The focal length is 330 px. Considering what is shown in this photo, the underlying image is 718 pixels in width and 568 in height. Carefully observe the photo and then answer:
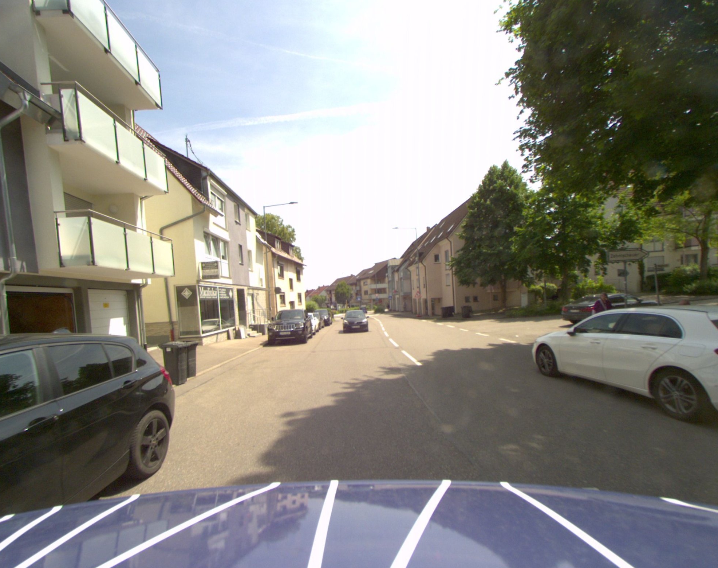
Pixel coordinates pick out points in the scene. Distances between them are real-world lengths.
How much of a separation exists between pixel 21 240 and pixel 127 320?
484 cm

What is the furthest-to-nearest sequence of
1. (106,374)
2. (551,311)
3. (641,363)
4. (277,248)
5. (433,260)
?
(433,260), (277,248), (551,311), (641,363), (106,374)

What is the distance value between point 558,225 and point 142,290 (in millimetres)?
29212

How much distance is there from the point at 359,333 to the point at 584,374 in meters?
16.6

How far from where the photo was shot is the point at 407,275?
5903 cm

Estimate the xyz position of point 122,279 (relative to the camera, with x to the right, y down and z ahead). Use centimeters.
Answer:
(-676, -14, 902)

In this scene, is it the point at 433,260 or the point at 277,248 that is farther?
the point at 433,260

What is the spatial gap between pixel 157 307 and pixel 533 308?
2605 cm

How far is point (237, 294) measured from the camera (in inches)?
806

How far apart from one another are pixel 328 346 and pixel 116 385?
12.6m

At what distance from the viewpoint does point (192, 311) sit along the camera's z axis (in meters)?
16.6

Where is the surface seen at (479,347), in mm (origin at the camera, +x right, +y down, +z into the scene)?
(4567, 2460, 12913)

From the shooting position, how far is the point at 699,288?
27.2 meters

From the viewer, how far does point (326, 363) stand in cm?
1033

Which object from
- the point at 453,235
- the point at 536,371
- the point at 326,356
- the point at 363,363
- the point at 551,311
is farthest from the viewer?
the point at 453,235

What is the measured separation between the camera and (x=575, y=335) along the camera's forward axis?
6285 mm

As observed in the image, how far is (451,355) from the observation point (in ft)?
36.2

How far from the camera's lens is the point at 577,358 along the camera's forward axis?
600 cm

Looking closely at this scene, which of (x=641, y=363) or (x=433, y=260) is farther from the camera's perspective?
(x=433, y=260)

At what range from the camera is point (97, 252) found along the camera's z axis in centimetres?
737

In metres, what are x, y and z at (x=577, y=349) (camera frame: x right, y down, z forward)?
(3.83, 1.18, 6.08)

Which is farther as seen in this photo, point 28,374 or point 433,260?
point 433,260

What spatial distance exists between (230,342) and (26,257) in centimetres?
1044
